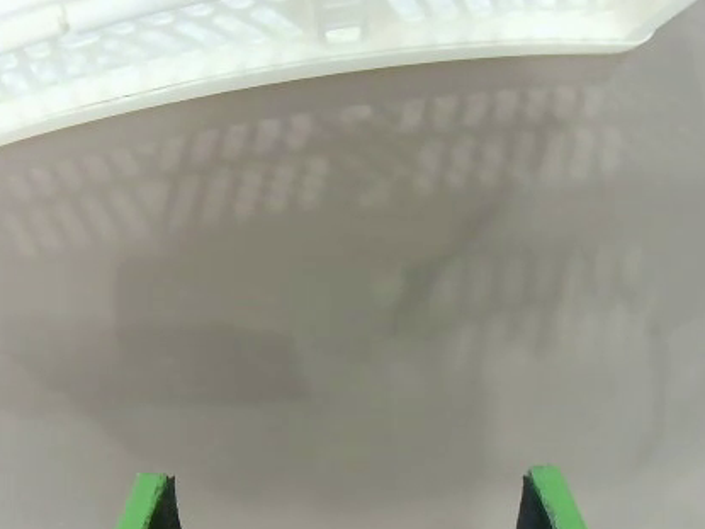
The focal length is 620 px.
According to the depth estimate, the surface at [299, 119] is 8 inches from the camera.
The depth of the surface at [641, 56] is 8 inches.
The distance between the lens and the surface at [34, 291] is 8 inches.
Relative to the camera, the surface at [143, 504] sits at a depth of 5 inches.
